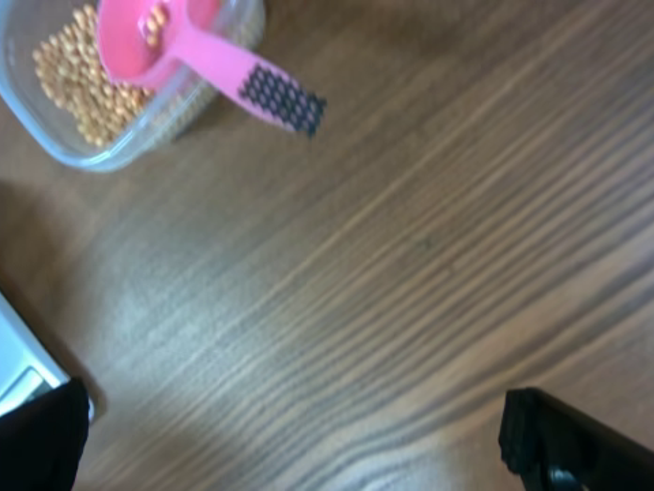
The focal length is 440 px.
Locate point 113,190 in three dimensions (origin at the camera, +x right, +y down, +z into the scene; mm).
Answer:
(-155, -40, 313)

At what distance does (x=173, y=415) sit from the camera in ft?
1.073

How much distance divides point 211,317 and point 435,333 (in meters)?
0.151

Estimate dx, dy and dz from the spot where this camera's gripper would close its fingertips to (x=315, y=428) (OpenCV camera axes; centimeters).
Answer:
(-0.3, 9.1, 20.8)

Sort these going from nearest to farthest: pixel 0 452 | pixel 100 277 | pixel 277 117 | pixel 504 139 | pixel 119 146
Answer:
pixel 0 452, pixel 277 117, pixel 119 146, pixel 504 139, pixel 100 277

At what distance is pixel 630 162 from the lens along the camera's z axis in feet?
0.792

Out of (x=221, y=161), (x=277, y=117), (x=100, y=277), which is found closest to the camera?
(x=277, y=117)

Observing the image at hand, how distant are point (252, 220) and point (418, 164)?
112 millimetres

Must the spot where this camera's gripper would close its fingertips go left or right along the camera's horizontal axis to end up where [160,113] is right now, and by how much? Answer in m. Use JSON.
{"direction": "left", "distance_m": 0.079}

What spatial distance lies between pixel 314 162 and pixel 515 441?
0.210 meters

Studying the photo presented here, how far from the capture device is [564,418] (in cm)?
8.0

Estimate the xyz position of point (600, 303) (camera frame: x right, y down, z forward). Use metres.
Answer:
(0.152, 0.032, 0.254)

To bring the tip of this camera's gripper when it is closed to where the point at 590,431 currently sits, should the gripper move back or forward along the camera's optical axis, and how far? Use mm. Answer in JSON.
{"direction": "back", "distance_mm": 21}

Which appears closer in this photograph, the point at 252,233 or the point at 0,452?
the point at 0,452

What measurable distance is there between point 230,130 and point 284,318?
0.130m

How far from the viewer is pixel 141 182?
1.007ft

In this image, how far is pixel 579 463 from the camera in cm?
7.6

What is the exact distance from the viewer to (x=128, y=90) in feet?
0.856

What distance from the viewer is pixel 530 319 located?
0.263m

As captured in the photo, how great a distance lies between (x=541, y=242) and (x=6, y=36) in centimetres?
32.4

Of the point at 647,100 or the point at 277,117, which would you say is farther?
the point at 647,100

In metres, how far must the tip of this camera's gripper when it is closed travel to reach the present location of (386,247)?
0.188

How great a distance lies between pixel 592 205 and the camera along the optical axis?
24.8 centimetres

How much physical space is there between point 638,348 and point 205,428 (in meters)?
0.283

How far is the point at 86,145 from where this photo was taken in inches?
9.77

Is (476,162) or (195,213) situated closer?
(476,162)

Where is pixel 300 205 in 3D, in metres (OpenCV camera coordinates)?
(-0.017, -0.026, 0.284)
